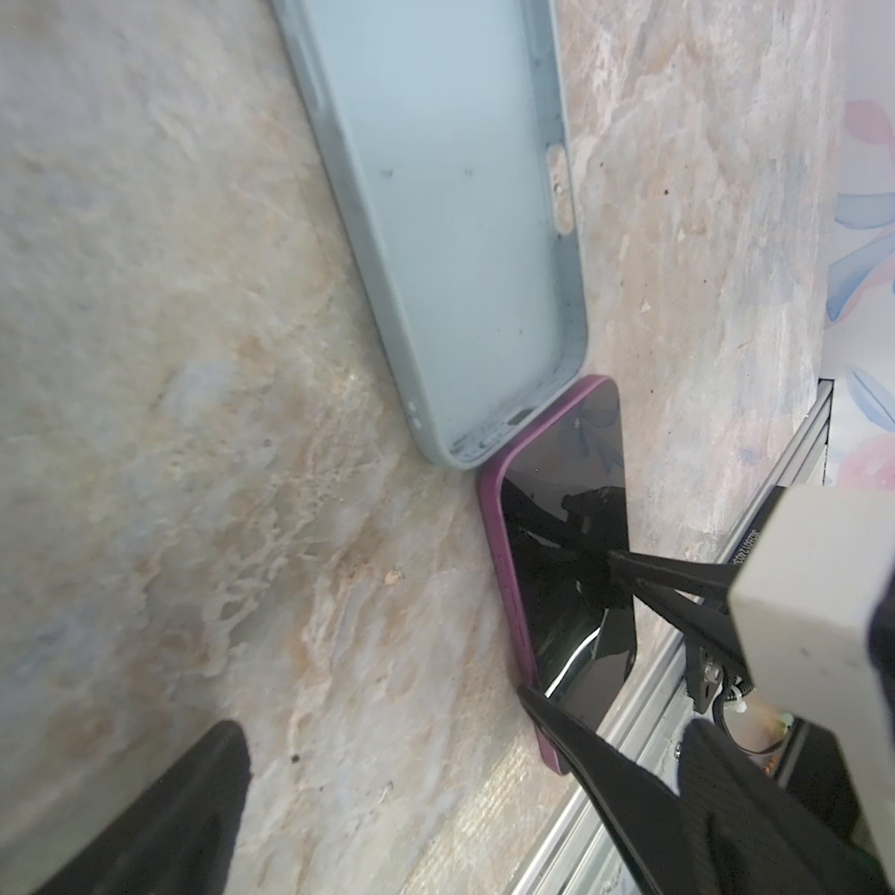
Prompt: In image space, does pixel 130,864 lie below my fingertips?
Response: Yes.

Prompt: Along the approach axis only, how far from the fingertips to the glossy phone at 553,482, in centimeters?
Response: Around 8.4cm to go.

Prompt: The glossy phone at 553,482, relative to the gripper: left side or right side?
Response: That's right.

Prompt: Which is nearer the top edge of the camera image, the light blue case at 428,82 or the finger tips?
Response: The light blue case at 428,82 is nearer the top of the camera image than the finger tips.

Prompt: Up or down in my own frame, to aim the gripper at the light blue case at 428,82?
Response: Shift up.

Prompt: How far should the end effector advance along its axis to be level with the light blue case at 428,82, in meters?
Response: Something like 0.081m.

